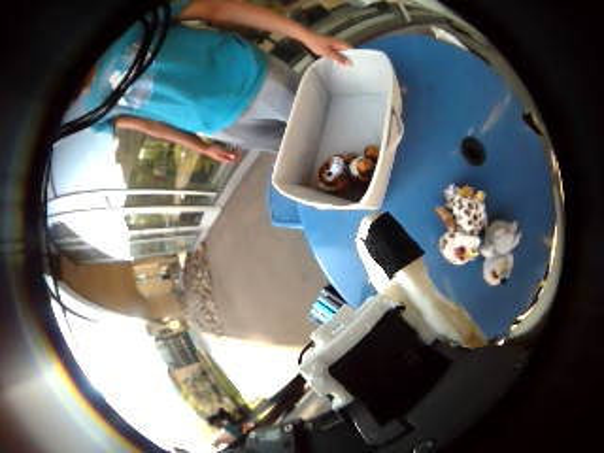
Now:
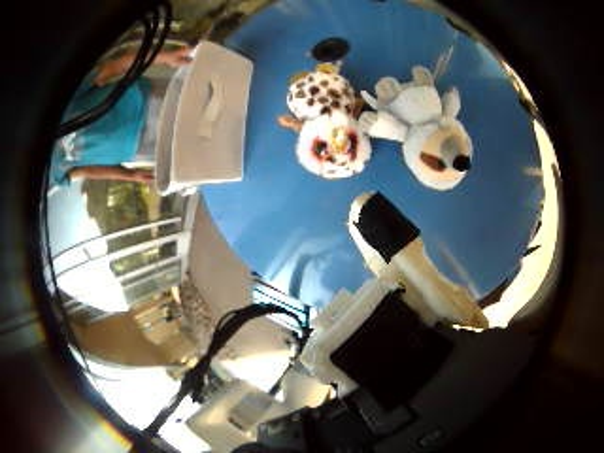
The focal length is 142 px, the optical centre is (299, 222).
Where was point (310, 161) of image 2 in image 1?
[449, 253]
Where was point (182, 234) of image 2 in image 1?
[211, 208]
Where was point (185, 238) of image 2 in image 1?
[213, 213]
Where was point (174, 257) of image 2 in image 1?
[195, 227]
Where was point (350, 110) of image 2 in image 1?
[478, 230]
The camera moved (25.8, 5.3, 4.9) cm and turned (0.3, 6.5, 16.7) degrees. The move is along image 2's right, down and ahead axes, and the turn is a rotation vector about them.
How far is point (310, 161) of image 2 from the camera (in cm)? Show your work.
Match in image 1: (449, 253)
Lens distortion: too large to triangulate
Depth ~ 16.1 cm
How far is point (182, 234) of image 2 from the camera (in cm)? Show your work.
Match in image 1: (211, 208)
Lens distortion: too large to triangulate
Depth ~ 218.4 cm
